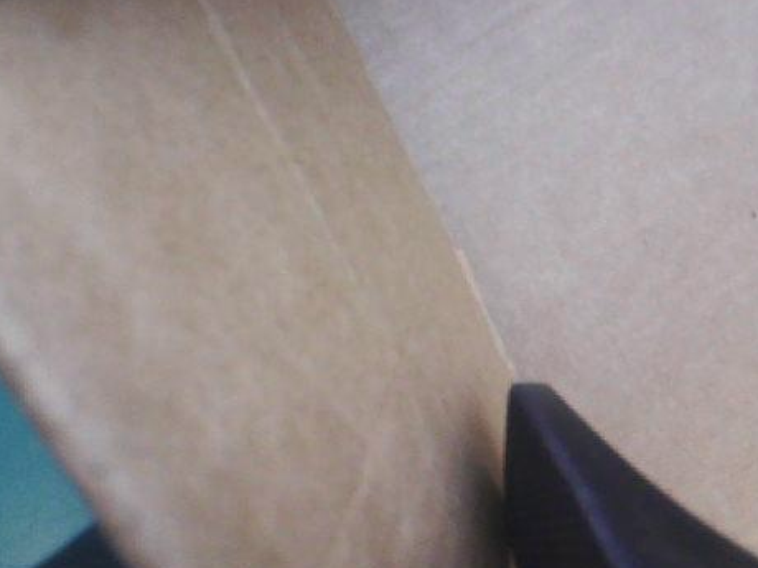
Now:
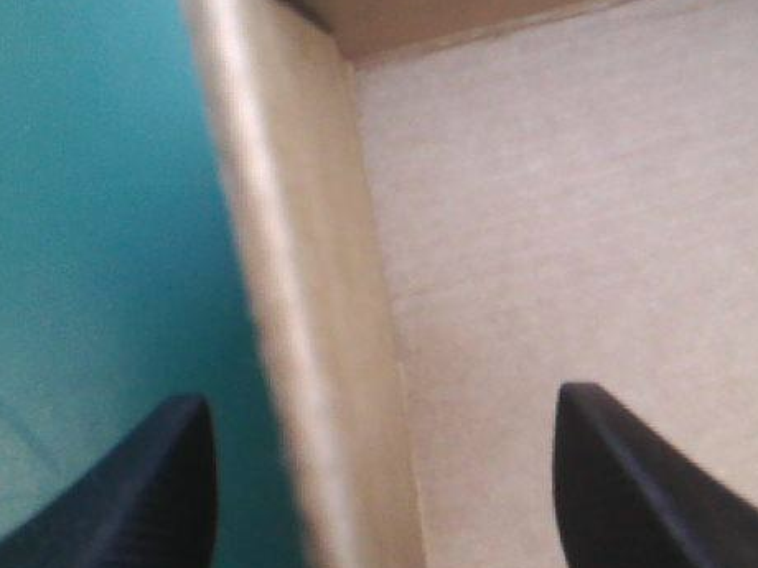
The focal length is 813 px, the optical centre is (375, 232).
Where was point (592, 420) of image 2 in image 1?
on the gripper
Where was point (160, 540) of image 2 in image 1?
on the gripper
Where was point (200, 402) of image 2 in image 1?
on the gripper
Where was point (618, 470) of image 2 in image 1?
on the gripper
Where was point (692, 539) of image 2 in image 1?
on the gripper
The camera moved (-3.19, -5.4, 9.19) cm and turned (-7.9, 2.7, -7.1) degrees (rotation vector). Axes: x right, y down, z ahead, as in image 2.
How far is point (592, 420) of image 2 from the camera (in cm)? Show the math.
Match in image 1: it moves with the camera, so can't triangulate
Depth ≈ 10.2 cm
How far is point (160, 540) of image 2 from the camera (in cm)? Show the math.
Match in image 1: it moves with the camera, so can't triangulate
Depth ≈ 9.4 cm
